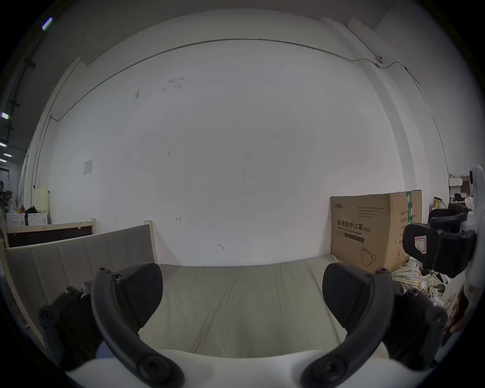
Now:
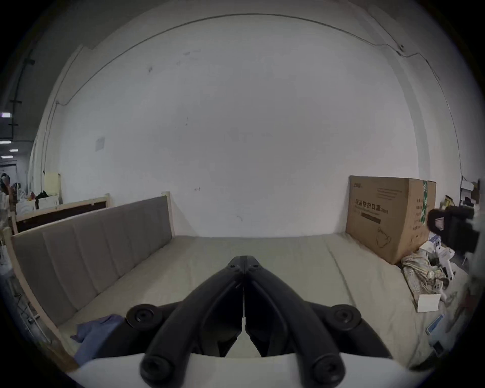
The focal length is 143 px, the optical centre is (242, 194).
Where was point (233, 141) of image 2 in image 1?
[212, 171]
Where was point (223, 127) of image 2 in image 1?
[203, 157]
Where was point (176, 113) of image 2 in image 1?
[158, 143]
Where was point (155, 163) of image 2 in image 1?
[139, 191]
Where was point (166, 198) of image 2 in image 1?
[149, 227]
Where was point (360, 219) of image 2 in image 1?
[343, 240]
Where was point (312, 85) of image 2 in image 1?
[289, 110]
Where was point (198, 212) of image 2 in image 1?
[180, 241]
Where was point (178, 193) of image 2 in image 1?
[161, 222]
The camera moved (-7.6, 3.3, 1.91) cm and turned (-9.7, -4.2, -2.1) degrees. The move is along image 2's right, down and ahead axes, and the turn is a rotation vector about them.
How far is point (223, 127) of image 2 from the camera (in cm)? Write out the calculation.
In image 1: (203, 157)
Lens distortion: too large to triangulate
Estimated depth ~ 101.1 cm
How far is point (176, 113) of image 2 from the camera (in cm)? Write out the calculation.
In image 1: (158, 143)
Lens distortion: too large to triangulate
Estimated depth ~ 102.6 cm
